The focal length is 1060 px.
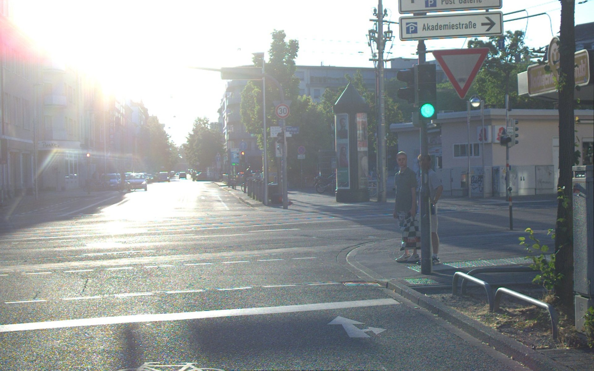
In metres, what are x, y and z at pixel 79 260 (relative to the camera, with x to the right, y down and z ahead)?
(-3.84, 1.40, 18.90)

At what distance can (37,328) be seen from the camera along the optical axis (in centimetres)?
1037

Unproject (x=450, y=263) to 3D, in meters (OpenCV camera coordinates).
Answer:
(2.48, 1.30, 16.91)

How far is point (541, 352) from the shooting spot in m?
8.93

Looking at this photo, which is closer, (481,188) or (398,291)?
(398,291)

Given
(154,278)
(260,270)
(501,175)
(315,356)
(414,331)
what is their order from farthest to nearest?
(501,175)
(260,270)
(154,278)
(414,331)
(315,356)

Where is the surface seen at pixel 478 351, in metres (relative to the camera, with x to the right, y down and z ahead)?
(1.60, 1.47, 9.25)

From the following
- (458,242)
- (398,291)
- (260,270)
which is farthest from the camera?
(458,242)

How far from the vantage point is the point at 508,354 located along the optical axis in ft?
30.0

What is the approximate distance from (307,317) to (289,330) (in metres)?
0.97

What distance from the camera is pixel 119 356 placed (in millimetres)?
8899

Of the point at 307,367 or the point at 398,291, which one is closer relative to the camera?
the point at 307,367

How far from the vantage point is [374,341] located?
970 cm

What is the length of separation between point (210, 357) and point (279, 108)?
4526cm

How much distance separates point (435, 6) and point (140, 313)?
6706 millimetres

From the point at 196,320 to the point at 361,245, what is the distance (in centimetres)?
1091

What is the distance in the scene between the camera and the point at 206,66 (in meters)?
41.9

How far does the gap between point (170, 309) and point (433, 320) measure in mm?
2962

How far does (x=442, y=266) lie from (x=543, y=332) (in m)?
6.58

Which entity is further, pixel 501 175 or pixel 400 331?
pixel 501 175

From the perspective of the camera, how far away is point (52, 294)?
44.9 feet

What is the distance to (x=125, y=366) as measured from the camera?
8397 mm

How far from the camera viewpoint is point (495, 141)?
161 ft
